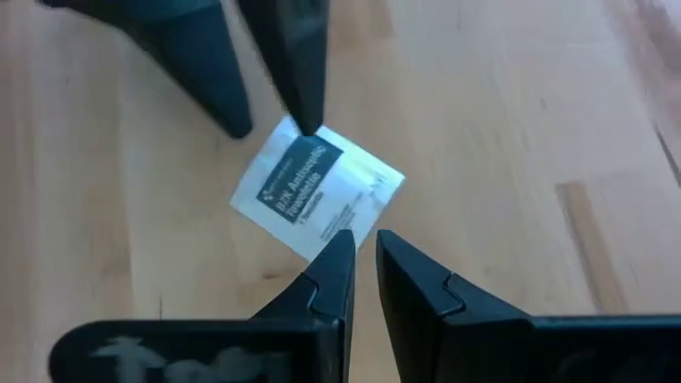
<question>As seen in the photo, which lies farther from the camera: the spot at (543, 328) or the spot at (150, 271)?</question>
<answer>the spot at (150, 271)</answer>
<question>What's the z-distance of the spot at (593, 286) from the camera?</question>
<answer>12.7 centimeters</answer>
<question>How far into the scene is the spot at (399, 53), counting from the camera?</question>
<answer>15.2 centimeters</answer>
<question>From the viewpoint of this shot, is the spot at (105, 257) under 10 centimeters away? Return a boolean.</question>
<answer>false</answer>
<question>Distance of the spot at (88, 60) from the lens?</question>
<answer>16.9 centimeters</answer>
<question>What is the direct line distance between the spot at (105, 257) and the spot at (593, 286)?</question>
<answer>19.5 centimeters</answer>
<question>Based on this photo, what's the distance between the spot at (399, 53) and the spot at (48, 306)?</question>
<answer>18.7 centimeters</answer>
